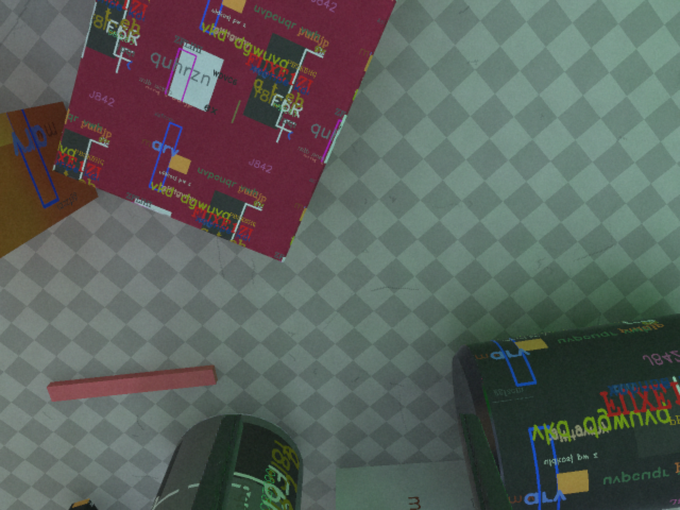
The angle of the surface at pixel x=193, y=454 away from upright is 0°.
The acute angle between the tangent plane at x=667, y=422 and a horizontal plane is 31°.
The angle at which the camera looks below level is 69°.
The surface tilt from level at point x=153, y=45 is 0°.
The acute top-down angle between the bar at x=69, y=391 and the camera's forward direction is 84°.
